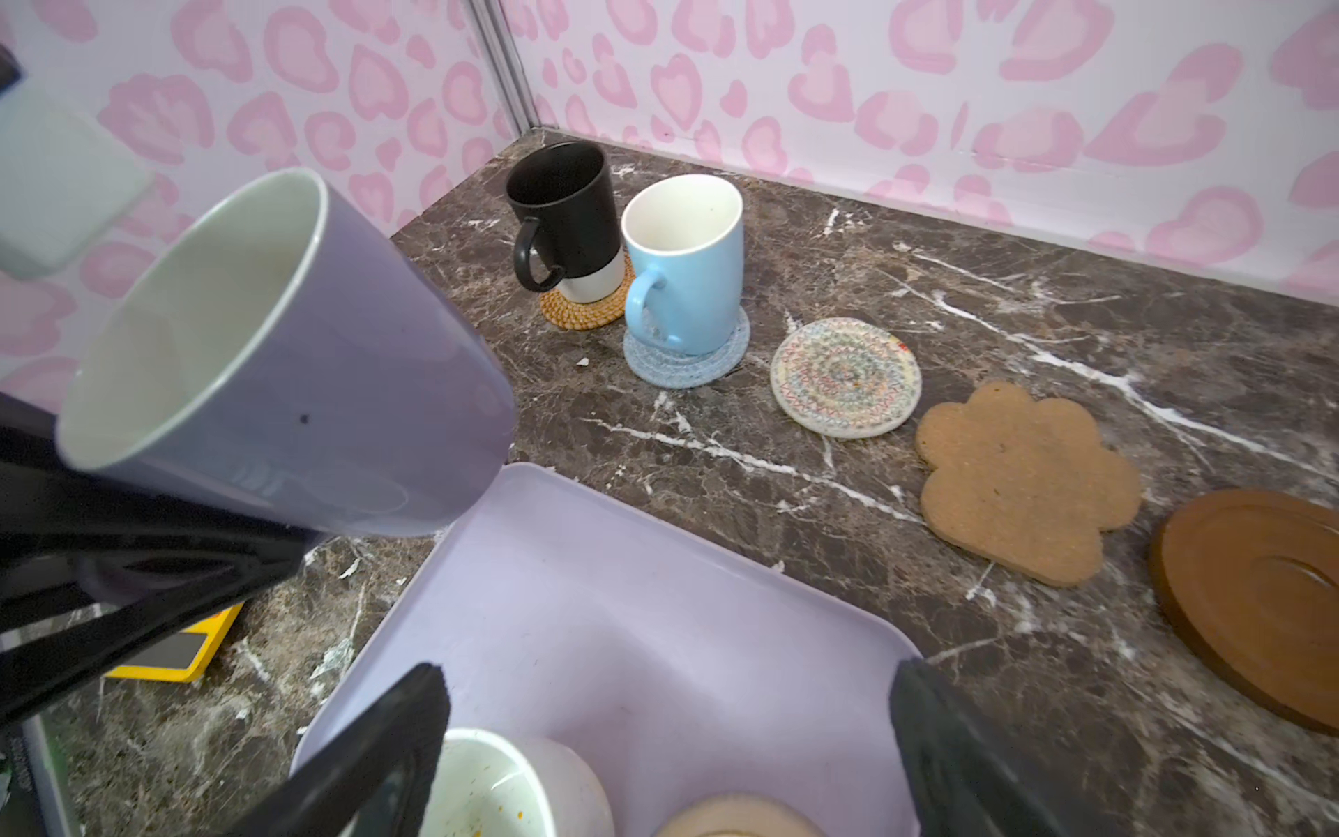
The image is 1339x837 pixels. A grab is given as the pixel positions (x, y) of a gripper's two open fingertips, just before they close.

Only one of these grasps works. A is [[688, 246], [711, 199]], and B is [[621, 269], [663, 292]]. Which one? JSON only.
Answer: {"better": "A", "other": "finger_hits_object"}

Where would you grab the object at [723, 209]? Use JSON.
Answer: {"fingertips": [[626, 272], [750, 244]]}

